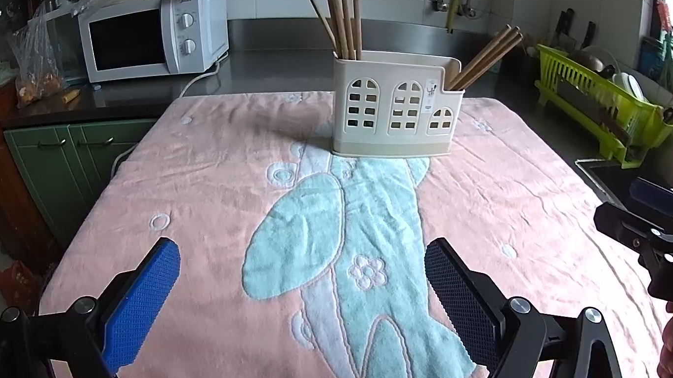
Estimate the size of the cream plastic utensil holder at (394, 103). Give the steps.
True span ≈ 15.8 cm
Opposite edges: (397, 157), (399, 52)
Apparent span = sqrt((399 - 397)^2 + (157 - 52)^2) = 105 px
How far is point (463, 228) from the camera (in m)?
0.32
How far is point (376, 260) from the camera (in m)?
0.29
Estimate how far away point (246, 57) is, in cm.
101.4
